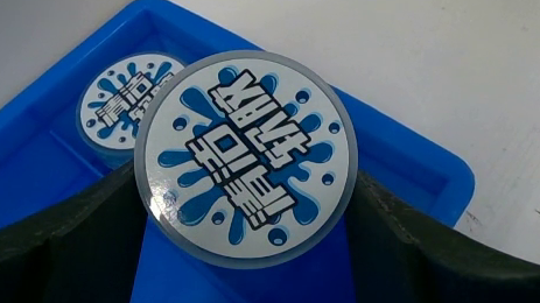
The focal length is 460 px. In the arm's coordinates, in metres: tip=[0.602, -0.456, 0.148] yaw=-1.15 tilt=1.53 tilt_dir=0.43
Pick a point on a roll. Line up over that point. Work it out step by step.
Roll: pixel (245, 152)
Where the gripper would land: (246, 177)
Gap right in the picture ≈ 0.003 m
Gap up in the picture ≈ -0.005 m (measured in the arm's xy plane; from this camera angle, the point appears above the landing spot)
Picture right, in the arm's axes = (cos(yaw), sin(yaw)) = (cos(-1.15), sin(-1.15)) = (0.408, -0.913)
Picture up, in the arm's axes = (-sin(yaw), cos(yaw)) = (0.913, 0.408)
Move = gap right · picture right + gap up · picture up = 0.003 · (0.408, -0.913) + (-0.005) · (0.913, 0.408) = (-0.003, -0.005) m
Target = tip + move = (0.602, -0.456) + (-0.003, -0.005) = (0.599, -0.461) m
Distance to move = √((-0.003)² + (-0.005)²) = 0.006 m
Already lined up (within 0.02 m)? 0.006 < 0.02, so yes
